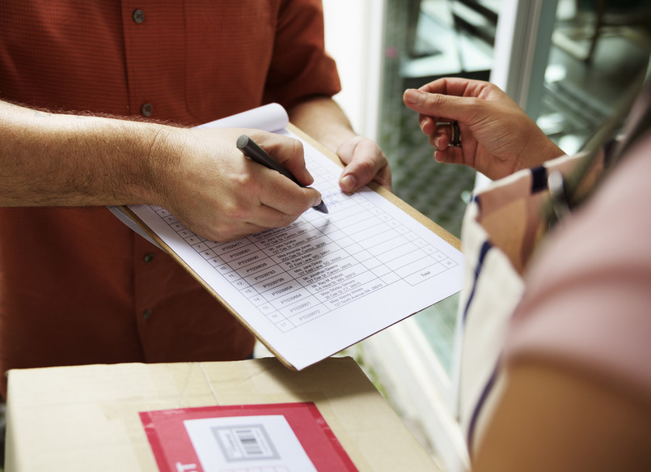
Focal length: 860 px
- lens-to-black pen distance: 87.4 cm
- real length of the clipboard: 35.8 cm
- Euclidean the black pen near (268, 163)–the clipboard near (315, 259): 10.9 cm
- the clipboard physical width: 21.7 cm
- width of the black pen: 1.1 cm
